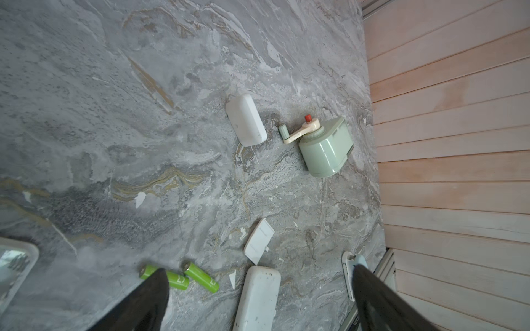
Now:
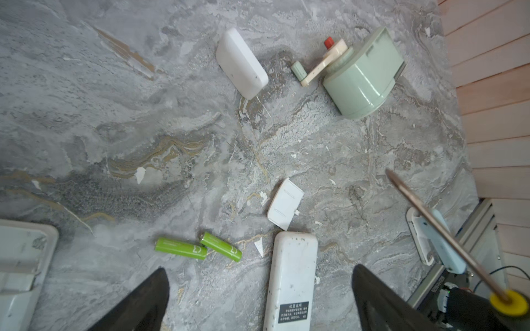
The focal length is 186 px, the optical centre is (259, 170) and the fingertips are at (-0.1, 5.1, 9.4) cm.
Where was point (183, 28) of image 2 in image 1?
[204, 77]
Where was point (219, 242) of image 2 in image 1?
[202, 273]
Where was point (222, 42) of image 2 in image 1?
[237, 101]
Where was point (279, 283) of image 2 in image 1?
[246, 316]
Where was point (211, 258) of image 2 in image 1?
[189, 288]
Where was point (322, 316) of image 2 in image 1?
out of view
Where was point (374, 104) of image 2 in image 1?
[334, 171]
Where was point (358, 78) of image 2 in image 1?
[326, 150]
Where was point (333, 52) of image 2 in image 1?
[311, 126]
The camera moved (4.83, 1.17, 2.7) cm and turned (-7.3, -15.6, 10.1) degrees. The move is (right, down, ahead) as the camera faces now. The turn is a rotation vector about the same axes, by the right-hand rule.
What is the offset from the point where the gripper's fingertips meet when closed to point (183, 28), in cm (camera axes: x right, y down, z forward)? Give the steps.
In image 1: (204, 77)
Lens distortion: small
Without the rotation = (204, 77) rotated by (7.3, 15.6, -10.1) degrees = (236, 59)
Disparity in x = 236 - 183 = 53 px
Pixels from centre = 236 - 259 = -23 px
Depth = (focal length * move right - pixels from centre * move ahead) / disparity = (186 * 4.83 - (-23) * 2.7) / 53 = (898.38 - (-62.1)) / 53 = 960.48 / 53 = 18.1 cm
Right of the camera ≈ -7.4 cm
Down from the camera ≈ -13.0 cm
Offset = (right, down, depth) - fingertips = (-7.4, -13.0, 18.1) - (-0.1, 5.1, 9.4) = (-7.3, -18.1, 8.7) cm
Between the fingers? no
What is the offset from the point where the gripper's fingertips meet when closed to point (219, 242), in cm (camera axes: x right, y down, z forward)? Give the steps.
In image 1: (202, 273)
Lens distortion: small
Without the rotation = (202, 273) rotated by (7.3, 15.6, -10.1) degrees = (271, 245)
Disparity in x = 271 - 219 = 52 px
Pixels from centre = 271 - 259 = 12 px
Depth = (focal length * move right - pixels from centre * move ahead) / disparity = (186 * 4.83 - 12 * 2.7) / 52 = (898.38 - 32.4) / 52 = 865.98 / 52 = 16.7 cm
Right of the camera ≈ -3.5 cm
Down from the camera ≈ 6.0 cm
Offset = (right, down, depth) - fingertips = (-3.5, 6.0, 16.7) - (-0.1, 5.1, 9.4) = (-3.4, 0.9, 7.3) cm
Between the fingers? no
